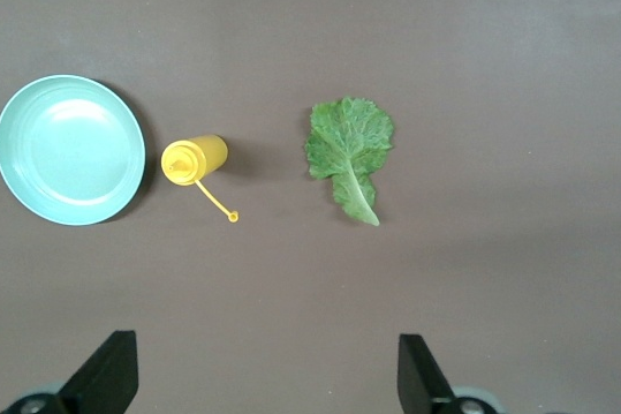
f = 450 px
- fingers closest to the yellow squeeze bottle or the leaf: The yellow squeeze bottle.
